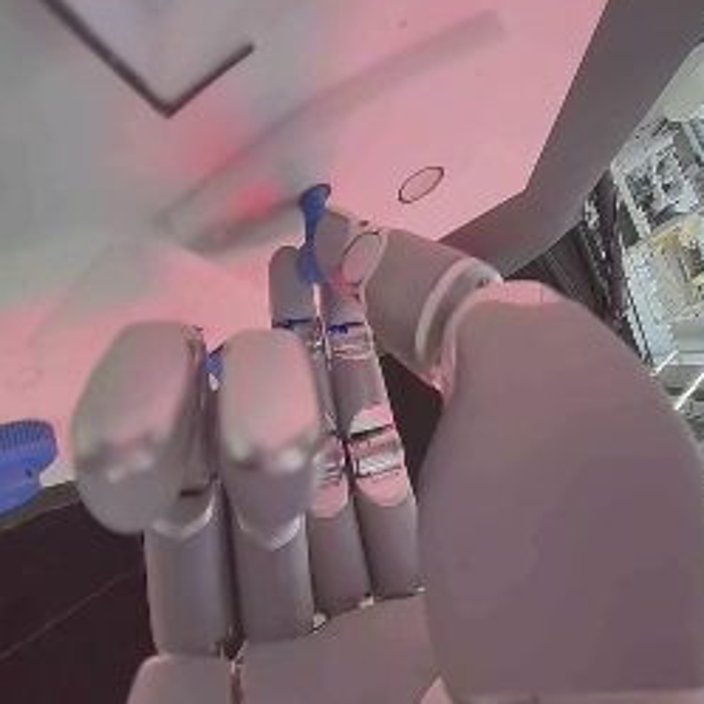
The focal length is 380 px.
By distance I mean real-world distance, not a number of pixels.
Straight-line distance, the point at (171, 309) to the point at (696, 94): 268.8 cm.
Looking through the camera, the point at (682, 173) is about 242.9 cm away.
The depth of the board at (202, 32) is 4.9 cm.
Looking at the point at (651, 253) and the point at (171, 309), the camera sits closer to the point at (171, 309).
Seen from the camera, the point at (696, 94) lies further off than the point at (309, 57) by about 135.0 cm.
